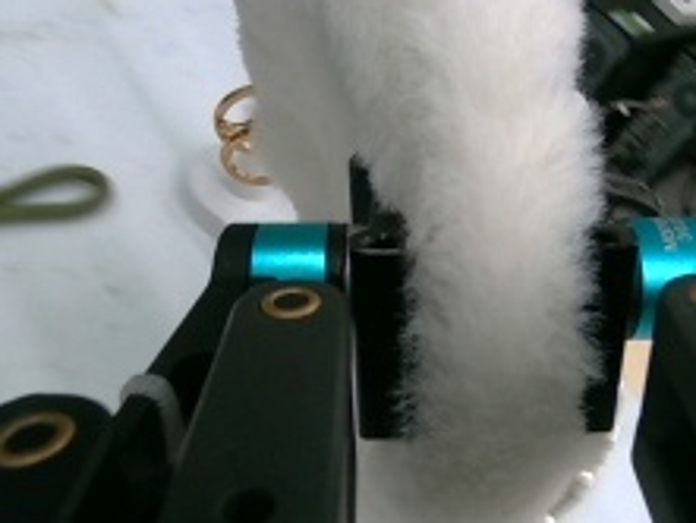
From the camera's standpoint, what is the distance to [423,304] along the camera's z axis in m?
0.091

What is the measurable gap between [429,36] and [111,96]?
330 mm

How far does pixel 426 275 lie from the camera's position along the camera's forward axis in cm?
9.0

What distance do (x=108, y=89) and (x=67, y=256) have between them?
117 millimetres

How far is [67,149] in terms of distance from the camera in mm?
351

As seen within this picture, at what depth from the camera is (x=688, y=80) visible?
58.54 inches

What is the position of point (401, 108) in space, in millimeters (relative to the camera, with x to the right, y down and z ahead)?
(8, -21, 94)

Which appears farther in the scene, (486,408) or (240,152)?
(240,152)

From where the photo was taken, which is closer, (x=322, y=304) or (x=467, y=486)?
(x=322, y=304)

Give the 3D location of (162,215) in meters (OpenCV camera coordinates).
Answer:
(-0.090, -0.023, 0.345)

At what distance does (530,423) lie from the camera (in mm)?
93

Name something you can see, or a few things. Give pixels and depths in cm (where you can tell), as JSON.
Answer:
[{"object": "gold ring", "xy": [237, 127]}, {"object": "fluffy pouch", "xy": [439, 48], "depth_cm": 9.1}]

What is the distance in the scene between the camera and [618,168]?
5.438 feet

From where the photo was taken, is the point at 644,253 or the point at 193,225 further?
the point at 193,225

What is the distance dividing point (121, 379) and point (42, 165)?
0.400ft

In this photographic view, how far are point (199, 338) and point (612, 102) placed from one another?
5.362 ft

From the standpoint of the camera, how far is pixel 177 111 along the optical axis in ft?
1.288

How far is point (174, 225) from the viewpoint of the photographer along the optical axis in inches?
13.53
